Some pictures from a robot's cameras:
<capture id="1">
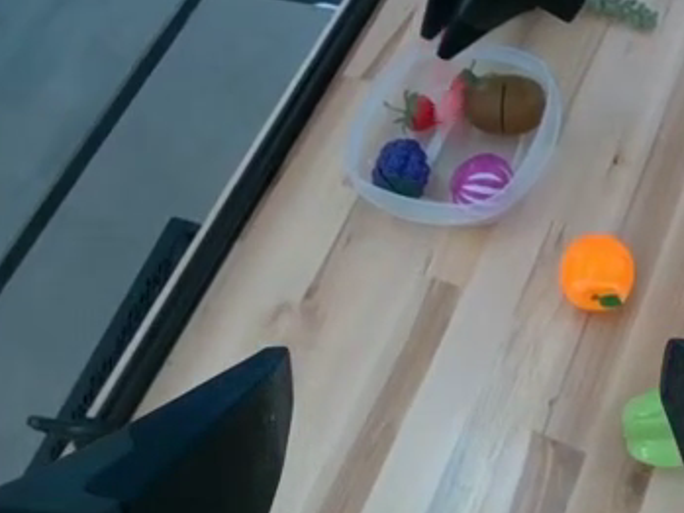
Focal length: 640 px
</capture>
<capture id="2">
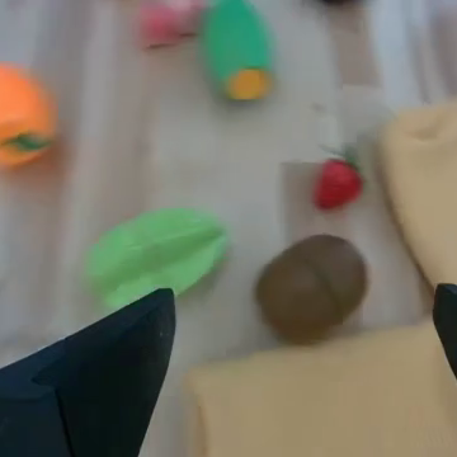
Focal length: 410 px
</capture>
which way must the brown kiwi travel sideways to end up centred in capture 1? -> Left
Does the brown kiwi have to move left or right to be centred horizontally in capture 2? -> Left
